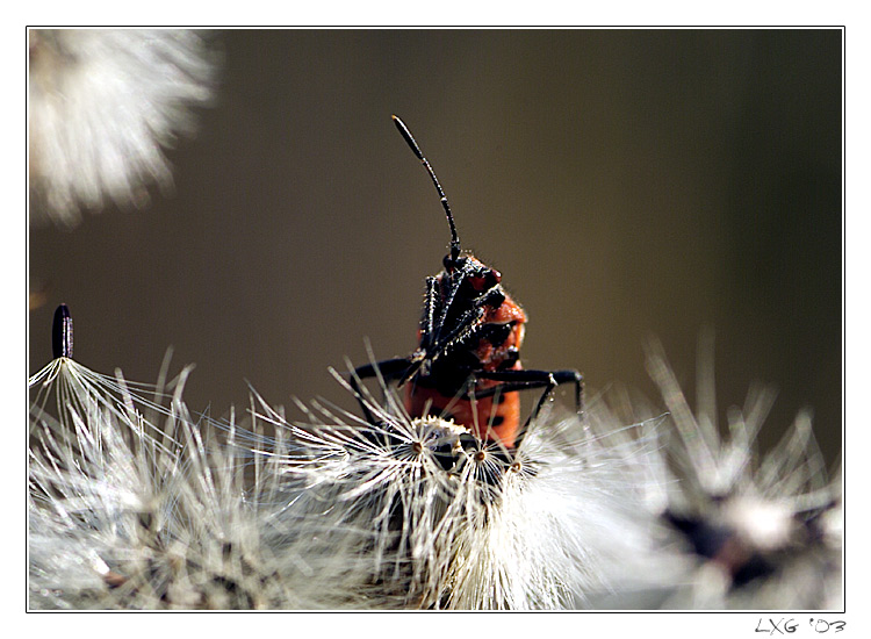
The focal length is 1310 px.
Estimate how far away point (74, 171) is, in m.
0.069
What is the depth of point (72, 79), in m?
0.067
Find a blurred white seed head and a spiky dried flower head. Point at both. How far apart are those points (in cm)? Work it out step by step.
Blurred white seed head: at (110, 113), depth ≈ 7.0 cm
Spiky dried flower head: at (748, 502), depth ≈ 5.8 cm
Gap across the image ≈ 3.7 cm
Depth gap = 7.0 − 5.8 = 1.2 cm
Straight-line distance = √(gap across the image² + depth gap²) = √(3.7² + 1.2²) = 3.9 cm
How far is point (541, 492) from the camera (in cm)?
6.1
